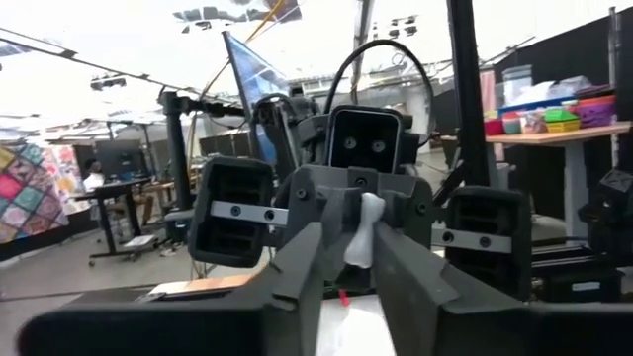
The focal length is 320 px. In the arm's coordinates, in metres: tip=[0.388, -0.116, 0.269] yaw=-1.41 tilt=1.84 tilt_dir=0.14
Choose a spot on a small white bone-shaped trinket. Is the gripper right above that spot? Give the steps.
Small white bone-shaped trinket: pixel (365, 229)
Where the gripper would land: (349, 236)
Offset right in the picture ≈ 0.005 m
Offset up in the picture ≈ -0.001 m
Picture right, in the arm's axes = (cos(yaw), sin(yaw)) = (cos(-1.41), sin(-1.41)) = (0.160, -0.987)
Picture up, in the arm's axes = (-sin(yaw), cos(yaw)) = (0.987, 0.160)
Move = offset right · picture right + offset up · picture up = 0.005 · (0.160, -0.987) + (-0.001) · (0.987, 0.160) = (0.000, -0.005) m
Target = tip + move = (0.388, -0.116) + (0.000, -0.005) = (0.388, -0.121) m
Distance to move = √(0.000² + (-0.005)²) = 0.005 m
Lined up (within 0.02 m)? 0.005 < 0.02, so yes
